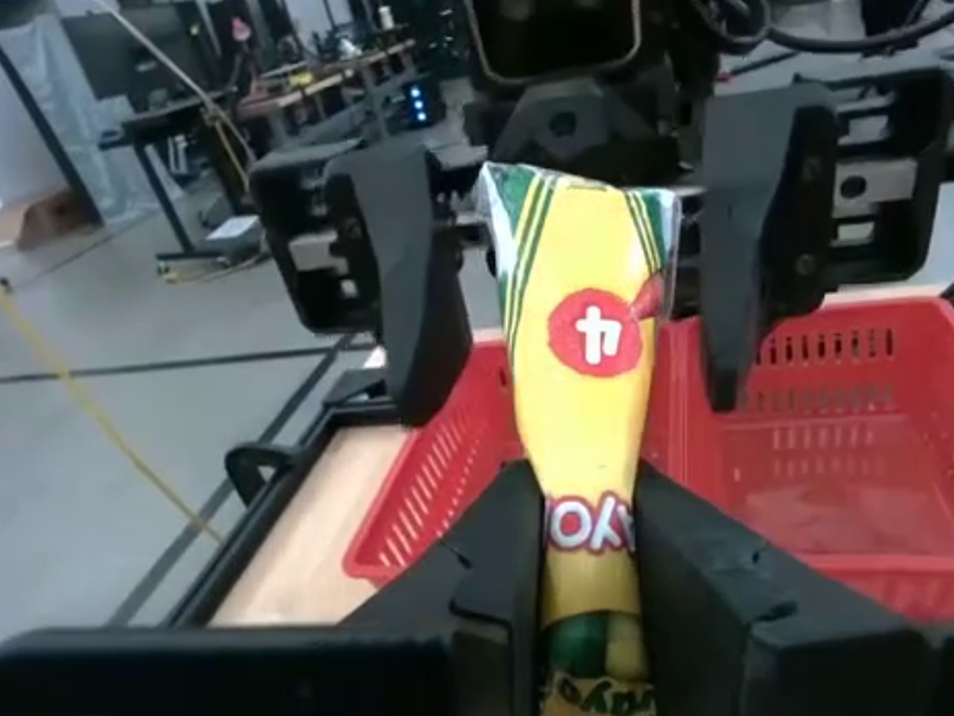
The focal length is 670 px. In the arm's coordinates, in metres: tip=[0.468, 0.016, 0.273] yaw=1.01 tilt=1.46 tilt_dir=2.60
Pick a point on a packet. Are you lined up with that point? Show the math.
Packet: at (589, 433)
Where the gripper would land if lowered straight down: (578, 480)
Error right in the picture ≈ 0.003 m
Error up in the picture ≈ -0.011 m, ignoring height (the point only appears above the landing spot because of the viewpoint)
Picture right, in the arm's axes = (cos(yaw), sin(yaw)) = (cos(1.01), sin(1.01)) = (0.532, 0.847)
Picture up, in the arm's axes = (-sin(yaw), cos(yaw)) = (-0.847, 0.532)
Move = error right × picture right + error up × picture up = 0.003 × (0.532, 0.847) + (-0.011) × (-0.847, 0.532) = (0.011, -0.003) m
New position = tip + move = (0.468, 0.016) + (0.011, -0.003) = (0.479, 0.013) m
Length of the move = √(0.011² + (-0.003)²) = 0.011 m
Lined up (within 0.02 m)? 0.011 < 0.02, so yes
